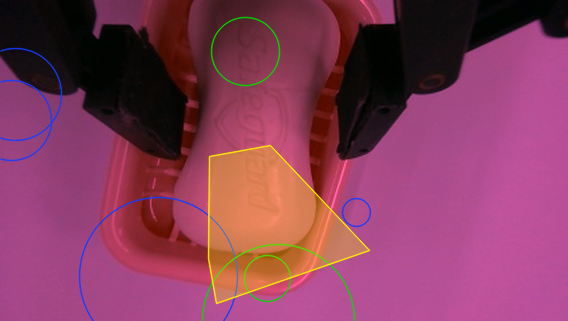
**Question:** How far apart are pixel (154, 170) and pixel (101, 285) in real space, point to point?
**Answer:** The direct distance between pixel (154, 170) and pixel (101, 285) works out to 0.077 m.

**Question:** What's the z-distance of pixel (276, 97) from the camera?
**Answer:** Pixel (276, 97) appears at a camera distance of 0.084 m.

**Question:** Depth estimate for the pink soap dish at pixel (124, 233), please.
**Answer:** In camera coordinates, the pink soap dish at pixel (124, 233) has a depth of 0.106 m.

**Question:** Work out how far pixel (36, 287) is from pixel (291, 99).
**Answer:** Pixel (291, 99) lies at a distance from pixel (36, 287) of about 0.149 m.

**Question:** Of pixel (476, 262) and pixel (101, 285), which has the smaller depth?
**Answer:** Between pixel (476, 262) and pixel (101, 285), the one more in the foreground is pixel (101, 285).

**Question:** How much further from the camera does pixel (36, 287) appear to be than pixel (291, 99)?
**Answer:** The camera's distance to pixel (36, 287) is greater than its distance to pixel (291, 99) by 0.049 m.

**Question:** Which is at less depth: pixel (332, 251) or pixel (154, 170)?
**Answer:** When pixel (332, 251) and pixel (154, 170) are compared by distance to the camera, the closer is pixel (154, 170).

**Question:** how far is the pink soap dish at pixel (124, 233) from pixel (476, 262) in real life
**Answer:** A string stretched from pixel (476, 262) to the pink soap dish at pixel (124, 233) would measure 0.183 m.

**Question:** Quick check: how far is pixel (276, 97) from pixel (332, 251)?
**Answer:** A straight line from pixel (276, 97) to pixel (332, 251) would be 0.099 m long.

